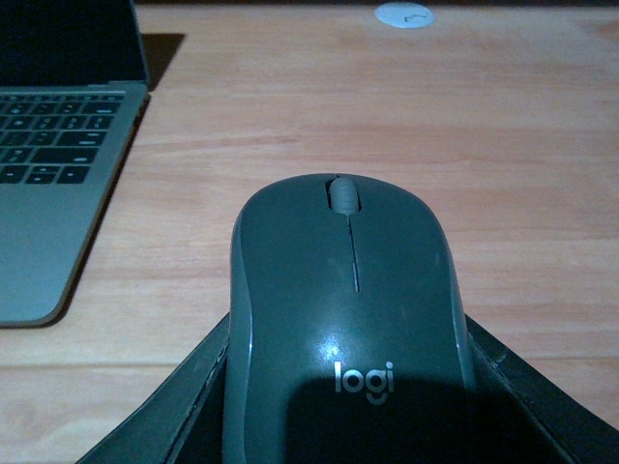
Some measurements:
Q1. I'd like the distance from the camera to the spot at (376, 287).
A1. approximately 8.0 centimeters

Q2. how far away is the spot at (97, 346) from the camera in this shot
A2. approximately 17.4 centimeters

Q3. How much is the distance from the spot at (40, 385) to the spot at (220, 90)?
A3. approximately 23.9 centimeters

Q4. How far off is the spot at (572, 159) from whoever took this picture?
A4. approximately 26.9 centimeters

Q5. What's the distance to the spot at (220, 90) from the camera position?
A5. approximately 31.2 centimeters

